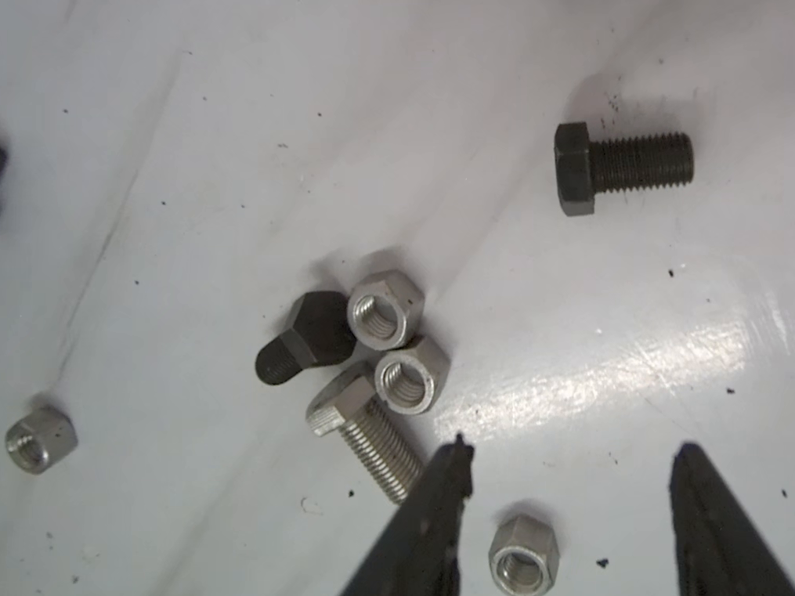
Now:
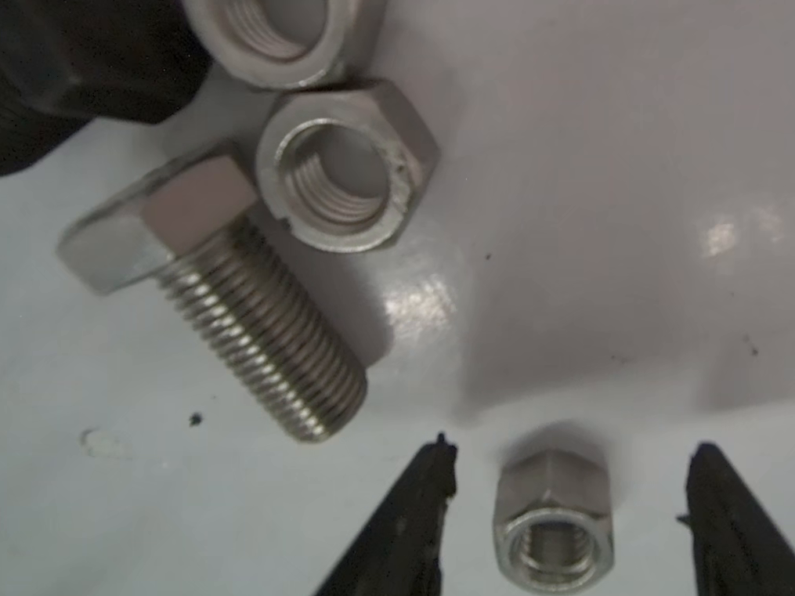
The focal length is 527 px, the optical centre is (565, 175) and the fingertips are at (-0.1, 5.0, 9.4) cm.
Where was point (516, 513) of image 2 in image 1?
[500, 547]
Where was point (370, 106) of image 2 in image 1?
[414, 356]
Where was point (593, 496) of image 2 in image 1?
[539, 542]
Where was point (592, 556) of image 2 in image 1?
[540, 578]
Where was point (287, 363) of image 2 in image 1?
[388, 465]
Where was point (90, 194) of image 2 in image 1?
[311, 386]
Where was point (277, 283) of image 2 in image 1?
[383, 428]
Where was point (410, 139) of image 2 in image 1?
[431, 366]
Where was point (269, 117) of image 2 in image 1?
[379, 359]
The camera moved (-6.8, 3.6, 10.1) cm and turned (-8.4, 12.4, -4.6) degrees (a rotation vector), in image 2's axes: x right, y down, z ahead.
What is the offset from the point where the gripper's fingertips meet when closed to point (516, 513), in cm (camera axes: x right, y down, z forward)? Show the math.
Same point in image 1: (500, 547)
Lens distortion: small
With the camera's turn undone = (500, 547) rotated by (8.4, -12.4, 4.6) degrees = (364, 447)
Shift in x = 364 - 516 = -152 px
Pixels from centre = 364 - 565 = -201 px
Depth = (focal length * move right - pixels from centre * move ahead) / shift = (527 * (-6.8) - (-201) * 10.1) / (-152) = (-3583.6 - (-2030.1)) / (-152) = -1553.5 / (-152) = 10.2 cm
Right of the camera ~ -0.9 cm
Down from the camera ~ 6.2 cm
Offset = (right, down, depth) - fingertips = (-0.9, 6.2, 10.2) - (-0.1, 5.0, 9.4) = (-0.8, 1.2, 0.8) cm
Would closing now pinch that exact spot? maybe
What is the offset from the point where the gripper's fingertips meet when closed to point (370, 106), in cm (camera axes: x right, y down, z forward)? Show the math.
Same point in image 1: (414, 356)
Lens distortion: small, but non-square pixels can throw off triangulation
Estimated depth ~ 7.5 cm
Right of the camera = (x - centre x) * depth / focal length = (370 - 565) * 7.5 / 527 = -2.8 cm
Down from the camera = (y - centre y) * depth / focal length = (106 - 175) * 7.5 / 527 = -1.0 cm
Offset = (right, down, depth) - fingertips = (-2.8, -1.0, 7.5) - (-0.1, 5.0, 9.4) = (-2.7, -6.0, -1.9) cm
Would closing now pinch that exact spot? no
